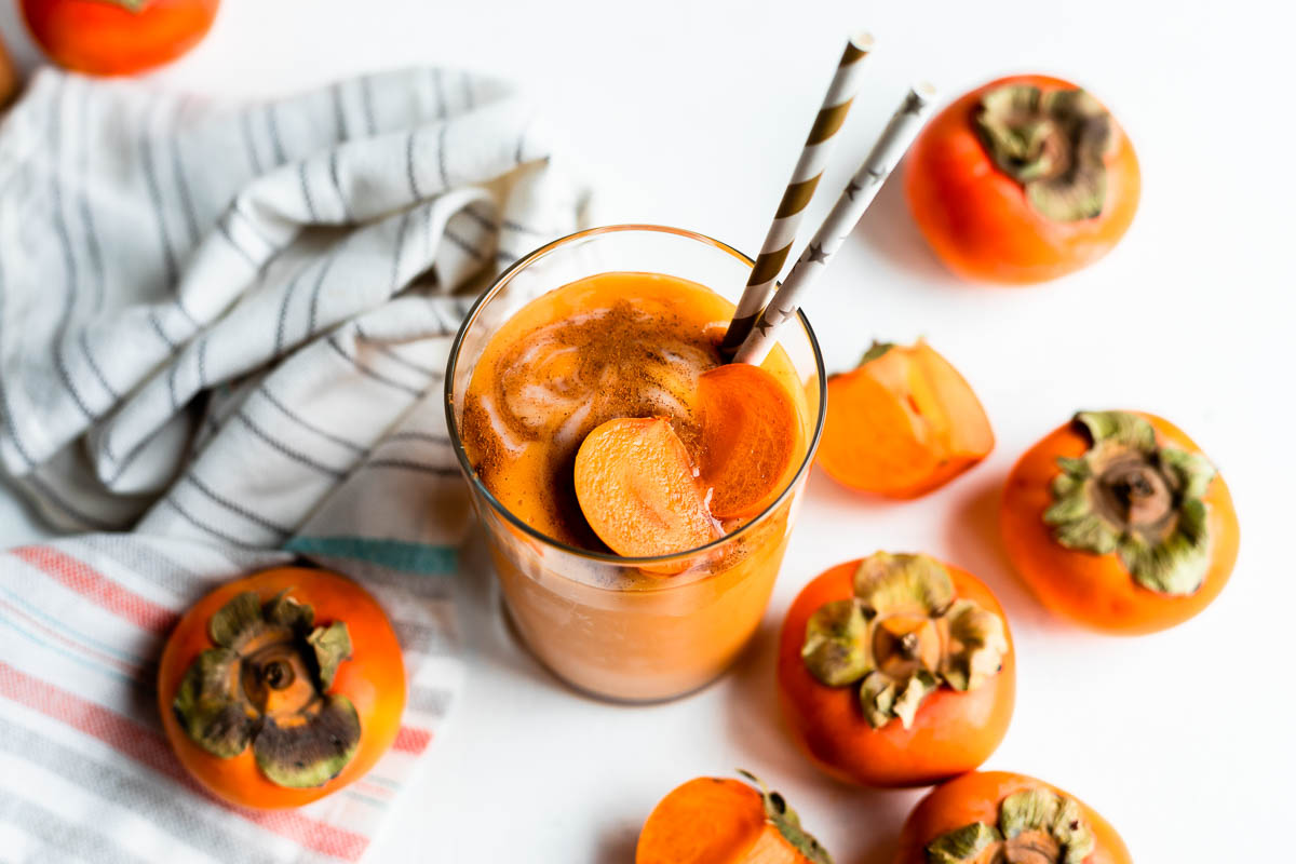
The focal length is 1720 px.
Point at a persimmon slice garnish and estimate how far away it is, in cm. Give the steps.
Pixel: (744, 437)
Edges: (744, 363), (744, 515)
Apparent size = 515 - 363 = 152 px
Physical size ~ 3.6 cm
Distance from the camera = focal length * physical size / apparent size = 1720 * 3.6 / 152 = 40.7 cm
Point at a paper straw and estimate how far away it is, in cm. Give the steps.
Pixel: (798, 192)
Edges: (728, 355), (866, 34)
Apparent size = sqrt((866 - 728)**2 + (355 - 34)**2) = 349 px
Physical size ~ 7.5 cm
Distance from the camera = focal length * physical size / apparent size = 1720 * 7.5 / 349 = 37.0 cm
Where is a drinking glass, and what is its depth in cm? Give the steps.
Pixel: (613, 591)
Edges: (613, 226), (648, 700)
Apparent size = sqrt((648 - 613)**2 + (700 - 226)**2) = 475 px
Physical size ~ 12.0 cm
Distance from the camera = focal length * physical size / apparent size = 1720 * 12.0 / 475 = 43.5 cm
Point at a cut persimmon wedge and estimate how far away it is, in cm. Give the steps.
Pixel: (902, 422)
Edges: (823, 434), (984, 413)
Apparent size = sqrt((984 - 823)**2 + (434 - 413)**2) = 162 px
Physical size ~ 4.6 cm
Distance from the camera = focal length * physical size / apparent size = 1720 * 4.6 / 162 = 48.8 cm
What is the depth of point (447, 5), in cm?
57.2
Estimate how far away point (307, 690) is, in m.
0.460
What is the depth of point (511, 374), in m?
0.426
